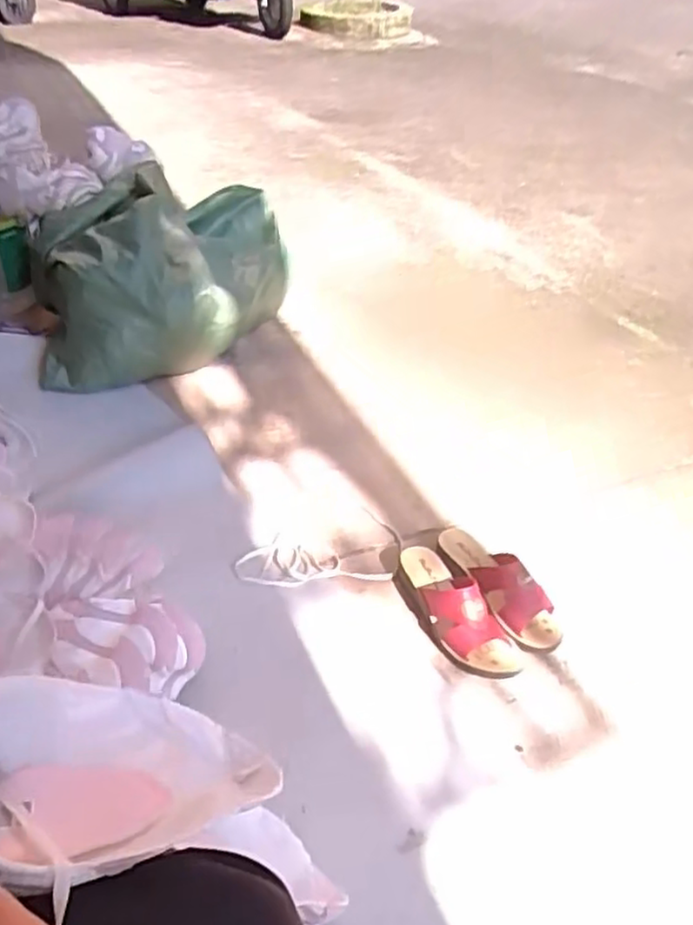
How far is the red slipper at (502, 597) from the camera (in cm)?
99.6
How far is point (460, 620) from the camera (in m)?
0.921
